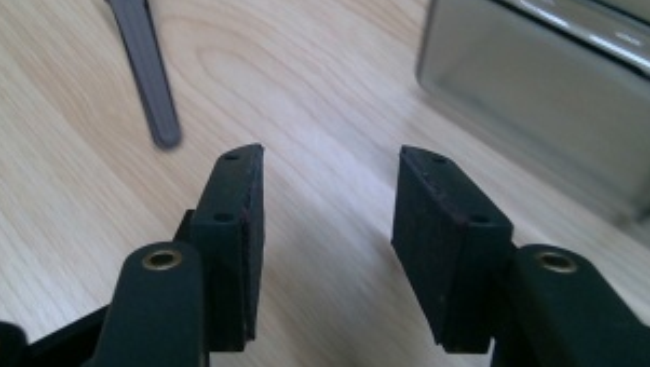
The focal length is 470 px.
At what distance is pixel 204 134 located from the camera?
0.435 feet

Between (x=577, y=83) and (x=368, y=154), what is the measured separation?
0.171ft

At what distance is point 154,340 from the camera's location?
52mm

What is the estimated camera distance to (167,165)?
5.03 inches

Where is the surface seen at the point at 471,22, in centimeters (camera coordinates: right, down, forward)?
(3.1, -3.4, 10.0)

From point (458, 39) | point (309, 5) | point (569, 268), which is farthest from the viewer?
point (309, 5)

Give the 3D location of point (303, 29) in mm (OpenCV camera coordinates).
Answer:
(-7, -51, 153)

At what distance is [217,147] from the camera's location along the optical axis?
0.13m

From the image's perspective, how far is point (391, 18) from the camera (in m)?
0.15

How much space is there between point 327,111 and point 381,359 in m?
0.07

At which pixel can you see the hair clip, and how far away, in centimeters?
(141, 46), 14.4 centimeters

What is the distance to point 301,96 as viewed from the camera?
0.456 feet

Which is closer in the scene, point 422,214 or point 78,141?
point 422,214

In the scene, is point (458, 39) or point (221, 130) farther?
point (221, 130)

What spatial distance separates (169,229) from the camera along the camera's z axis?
11.8 cm

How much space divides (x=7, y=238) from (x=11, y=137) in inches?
1.34

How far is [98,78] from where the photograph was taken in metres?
0.14

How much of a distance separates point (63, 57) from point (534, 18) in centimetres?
13.9
